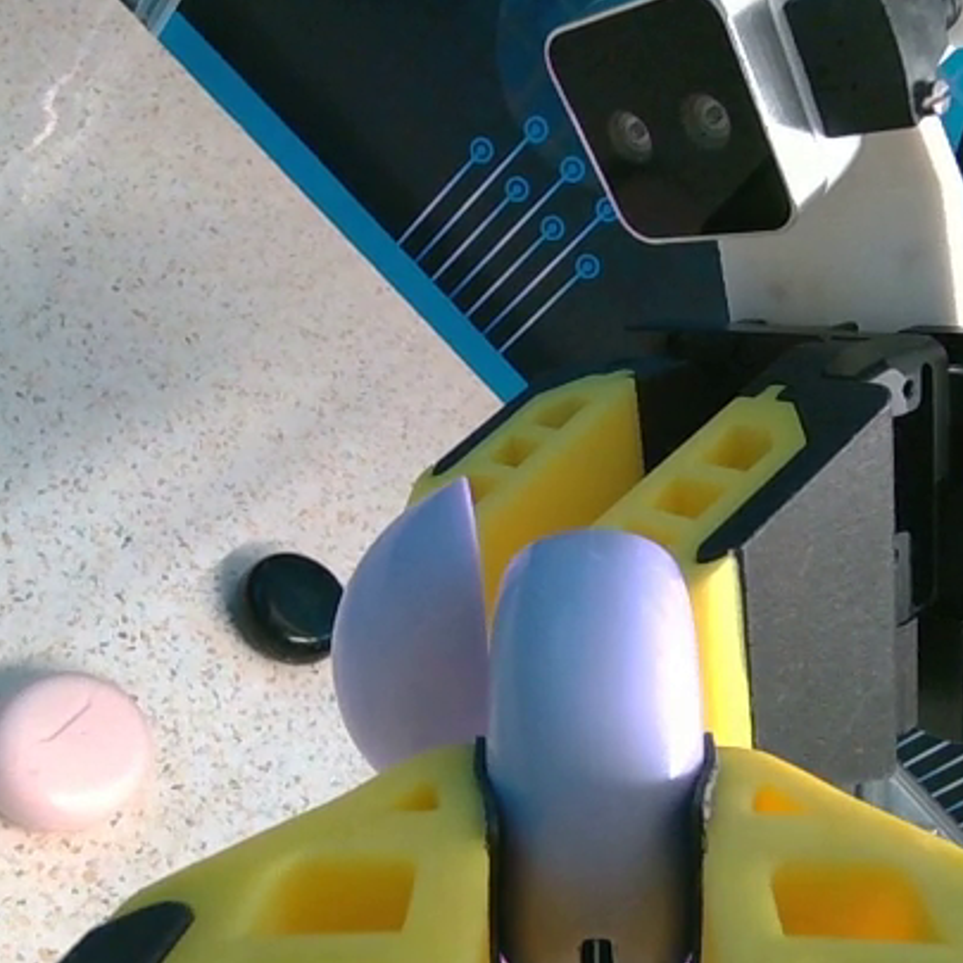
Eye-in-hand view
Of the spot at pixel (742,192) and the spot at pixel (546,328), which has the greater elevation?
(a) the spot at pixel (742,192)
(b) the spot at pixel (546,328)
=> a
